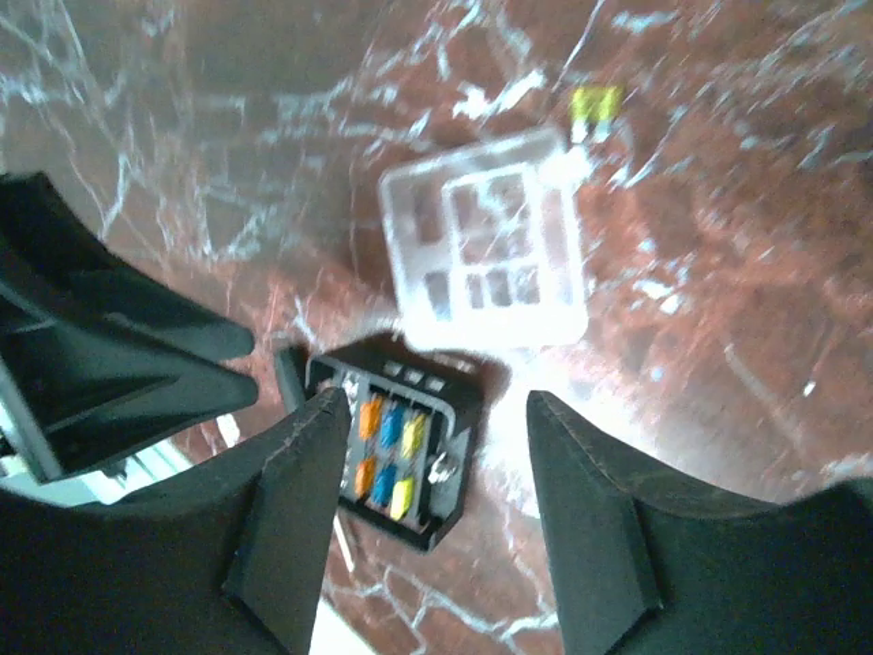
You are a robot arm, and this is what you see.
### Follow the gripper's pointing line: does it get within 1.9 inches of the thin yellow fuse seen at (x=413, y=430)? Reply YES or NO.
NO

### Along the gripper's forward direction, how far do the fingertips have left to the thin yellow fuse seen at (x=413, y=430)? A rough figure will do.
2 inches

